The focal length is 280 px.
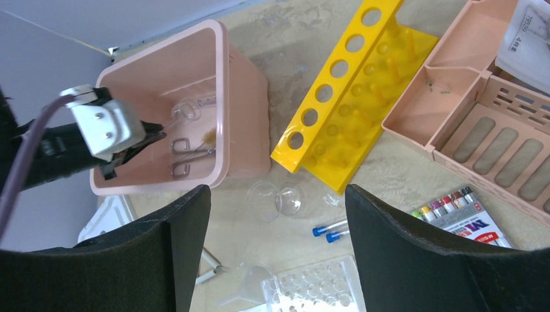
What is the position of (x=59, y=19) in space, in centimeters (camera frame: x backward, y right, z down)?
(-63.9, -50.6, -32.3)

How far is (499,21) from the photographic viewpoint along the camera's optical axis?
11.79 inches

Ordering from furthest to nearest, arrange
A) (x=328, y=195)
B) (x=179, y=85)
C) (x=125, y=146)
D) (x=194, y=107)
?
(x=194, y=107), (x=179, y=85), (x=328, y=195), (x=125, y=146)

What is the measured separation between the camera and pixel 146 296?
7.8 centimetres

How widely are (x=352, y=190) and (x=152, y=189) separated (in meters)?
0.318

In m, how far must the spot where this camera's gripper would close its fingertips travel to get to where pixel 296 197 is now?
0.282

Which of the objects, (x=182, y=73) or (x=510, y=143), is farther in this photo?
(x=182, y=73)

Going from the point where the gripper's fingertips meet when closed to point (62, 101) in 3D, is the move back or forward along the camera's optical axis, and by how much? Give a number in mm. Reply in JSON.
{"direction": "forward", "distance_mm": 89}

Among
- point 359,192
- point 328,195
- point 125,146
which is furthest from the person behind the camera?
point 328,195

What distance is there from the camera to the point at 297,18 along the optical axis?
46.2cm

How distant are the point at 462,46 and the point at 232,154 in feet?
0.951

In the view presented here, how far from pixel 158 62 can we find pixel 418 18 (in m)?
0.381

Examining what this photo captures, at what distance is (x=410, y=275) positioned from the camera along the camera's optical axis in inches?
2.96

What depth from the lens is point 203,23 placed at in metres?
0.358

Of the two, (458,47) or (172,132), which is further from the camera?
(172,132)

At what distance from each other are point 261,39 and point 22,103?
0.571 metres

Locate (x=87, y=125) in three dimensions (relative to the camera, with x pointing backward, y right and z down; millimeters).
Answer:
(-260, -180, -33)

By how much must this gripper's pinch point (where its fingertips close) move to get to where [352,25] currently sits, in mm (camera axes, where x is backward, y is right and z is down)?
(-165, 83, -166)

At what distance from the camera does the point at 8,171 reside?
0.269 meters

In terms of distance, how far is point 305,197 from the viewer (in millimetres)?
421

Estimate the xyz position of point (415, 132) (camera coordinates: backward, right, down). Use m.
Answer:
(-0.352, 0.169, -0.036)

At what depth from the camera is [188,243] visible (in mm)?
113

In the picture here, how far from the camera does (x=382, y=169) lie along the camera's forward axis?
0.370 m

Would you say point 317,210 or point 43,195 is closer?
point 317,210

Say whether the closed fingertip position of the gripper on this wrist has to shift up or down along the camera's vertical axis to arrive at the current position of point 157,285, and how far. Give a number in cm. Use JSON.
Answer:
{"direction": "down", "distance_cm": 2.3}

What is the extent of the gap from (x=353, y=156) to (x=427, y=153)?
105 millimetres

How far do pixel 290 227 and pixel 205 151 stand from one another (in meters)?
0.217
